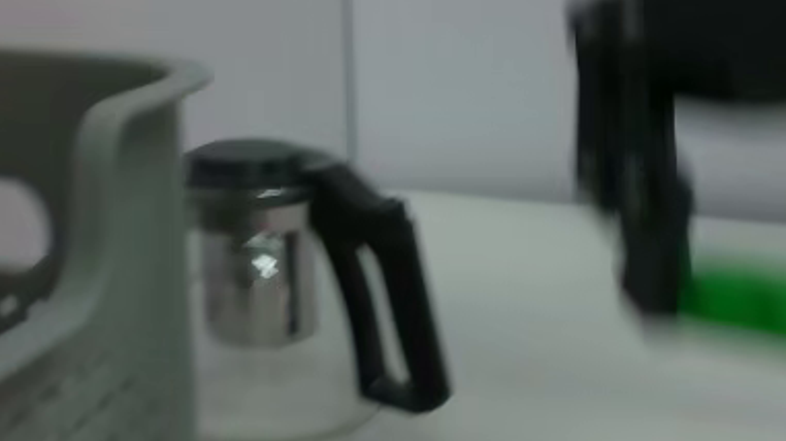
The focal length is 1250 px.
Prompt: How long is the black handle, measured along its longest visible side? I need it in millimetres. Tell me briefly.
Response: The longest side of the black handle is approximately 106 mm.

